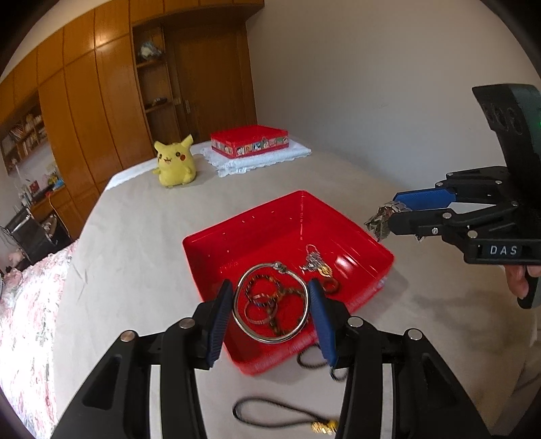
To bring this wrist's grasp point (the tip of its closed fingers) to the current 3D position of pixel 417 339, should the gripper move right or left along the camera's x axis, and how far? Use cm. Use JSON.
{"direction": "right", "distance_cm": 5.8}

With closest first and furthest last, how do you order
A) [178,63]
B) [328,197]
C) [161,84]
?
[328,197] < [161,84] < [178,63]

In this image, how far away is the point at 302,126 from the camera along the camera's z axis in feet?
5.612

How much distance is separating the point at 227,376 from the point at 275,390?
0.064m

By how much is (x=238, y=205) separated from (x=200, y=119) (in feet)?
7.616

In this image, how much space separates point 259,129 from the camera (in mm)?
789

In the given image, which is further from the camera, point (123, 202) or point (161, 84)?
point (161, 84)

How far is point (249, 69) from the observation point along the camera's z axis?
206.8cm

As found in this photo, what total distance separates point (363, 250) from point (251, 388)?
264mm

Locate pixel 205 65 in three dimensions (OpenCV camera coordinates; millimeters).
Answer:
(-784, -1990, 1823)

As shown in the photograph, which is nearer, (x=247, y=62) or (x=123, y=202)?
(x=123, y=202)

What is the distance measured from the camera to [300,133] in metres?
1.785

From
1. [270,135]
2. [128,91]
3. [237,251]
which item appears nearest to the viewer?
[237,251]

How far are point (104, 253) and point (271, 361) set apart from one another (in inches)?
18.67

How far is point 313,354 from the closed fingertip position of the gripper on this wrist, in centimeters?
16.9

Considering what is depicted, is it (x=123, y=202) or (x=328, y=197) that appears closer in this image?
(x=328, y=197)

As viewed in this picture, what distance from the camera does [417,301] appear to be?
259 mm

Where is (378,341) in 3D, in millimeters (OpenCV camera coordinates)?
(41, 42, 62)

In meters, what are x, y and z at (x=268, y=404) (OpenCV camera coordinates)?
(-0.002, 0.207, 0.181)

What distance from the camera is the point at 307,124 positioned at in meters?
1.626

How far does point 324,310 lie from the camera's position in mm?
88

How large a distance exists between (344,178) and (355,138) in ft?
2.842

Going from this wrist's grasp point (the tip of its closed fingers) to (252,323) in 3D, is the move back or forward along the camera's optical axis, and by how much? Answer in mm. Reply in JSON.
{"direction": "forward", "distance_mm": 141}

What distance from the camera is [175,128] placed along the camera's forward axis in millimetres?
1911

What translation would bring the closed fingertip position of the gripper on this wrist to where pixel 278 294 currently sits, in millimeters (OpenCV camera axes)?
(12, 61, 167)

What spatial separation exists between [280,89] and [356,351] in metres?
2.229

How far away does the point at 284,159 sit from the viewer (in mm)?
706
